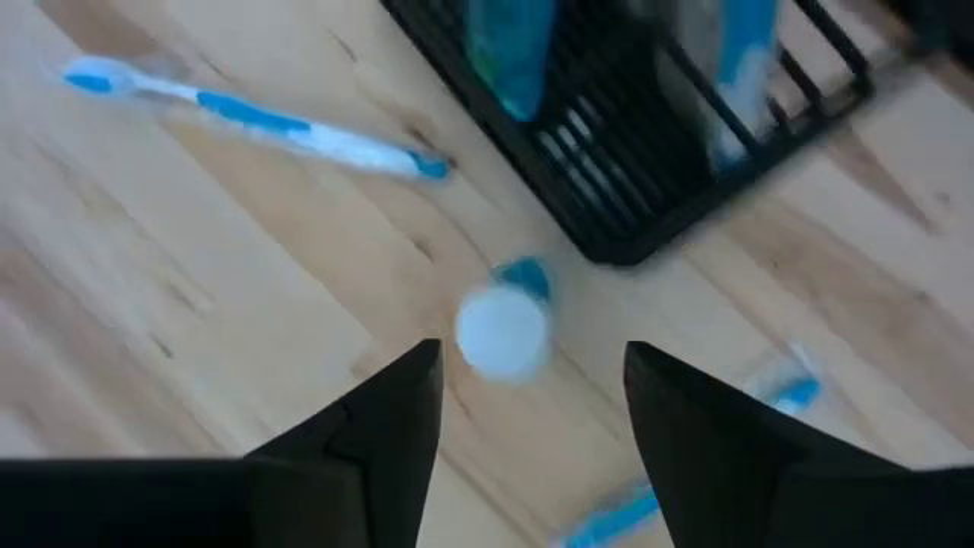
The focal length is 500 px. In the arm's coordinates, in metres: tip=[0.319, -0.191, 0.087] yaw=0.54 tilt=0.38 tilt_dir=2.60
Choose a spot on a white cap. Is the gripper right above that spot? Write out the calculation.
White cap: at (502, 318)
Where the gripper would land: (538, 352)
Gap right in the picture ~ -0.008 m
Gap up in the picture ~ 0.008 m
Picture right, in the arm's axes = (cos(yaw), sin(yaw)) = (cos(0.54), sin(0.54)) = (0.858, 0.514)
Picture up, in the arm's axes = (-sin(yaw), cos(yaw)) = (-0.514, 0.858)
Move = gap right * picture right + gap up * picture up = -0.008 * (0.858, 0.514) + 0.008 * (-0.514, 0.858) = (-0.011, 0.003) m
New position = tip + move = (0.319, -0.191) + (-0.011, 0.003) = (0.308, -0.188) m
Distance to move = sqrt((-0.011)**2 + 0.003**2) = 0.011 m
Lined up (within 0.02 m)? 0.011 < 0.02, so yes
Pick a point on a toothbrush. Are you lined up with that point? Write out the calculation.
Toothbrush: at (107, 76)
Where the gripper would land: (538, 352)
Gap right in the picture ~ -0.197 m
Gap up in the picture ~ 0.104 m
Picture right, in the arm's axes = (cos(yaw), sin(yaw)) = (cos(0.54), sin(0.54)) = (0.858, 0.514)
Picture up, in the arm's axes = (-sin(yaw), cos(yaw)) = (-0.514, 0.858)
Move = gap right * picture right + gap up * picture up = -0.197 * (0.858, 0.514) + 0.104 * (-0.514, 0.858) = (-0.222, -0.012) m
New position = tip + move = (0.319, -0.191) + (-0.222, -0.012) = (0.097, -0.203) m
Distance to move = sqrt((-0.222)**2 + (-0.012)**2) = 0.222 m
Lined up (within 0.02 m)? 0.222 >= 0.02, so no
